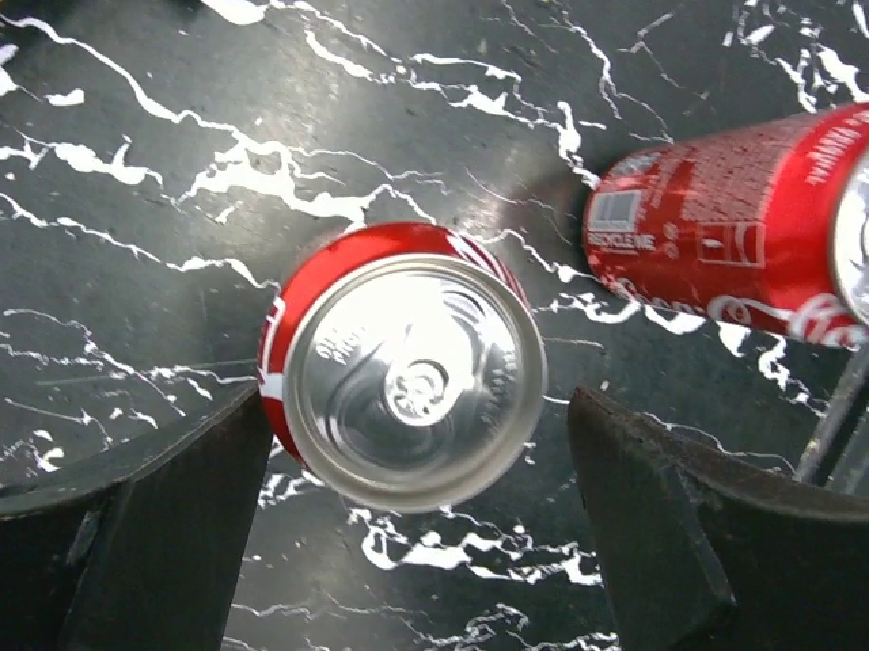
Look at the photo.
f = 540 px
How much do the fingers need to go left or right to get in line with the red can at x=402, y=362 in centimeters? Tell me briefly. Estimate: 0.2 centimeters left.
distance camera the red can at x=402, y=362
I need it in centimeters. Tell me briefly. Looks like 10.5 centimeters.
